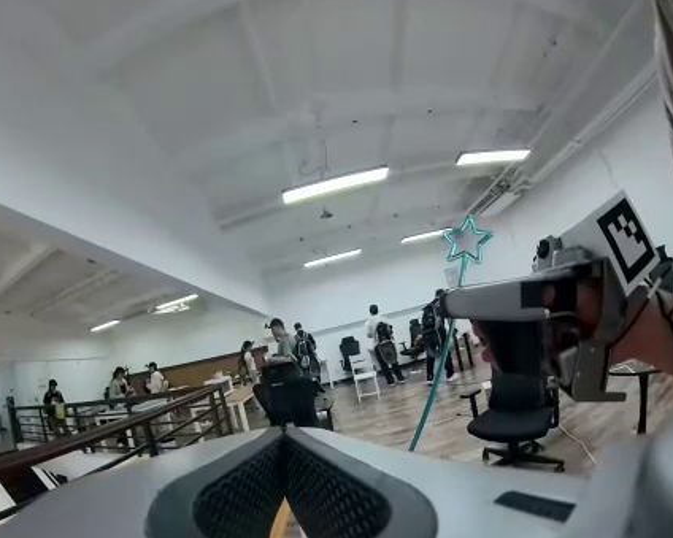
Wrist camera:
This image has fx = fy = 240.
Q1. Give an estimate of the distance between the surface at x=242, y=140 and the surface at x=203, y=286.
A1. 183 cm.

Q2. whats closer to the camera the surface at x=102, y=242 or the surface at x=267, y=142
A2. The surface at x=102, y=242.

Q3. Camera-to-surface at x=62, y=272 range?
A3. 272 cm.

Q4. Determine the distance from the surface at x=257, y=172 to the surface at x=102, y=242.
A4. 233 cm.

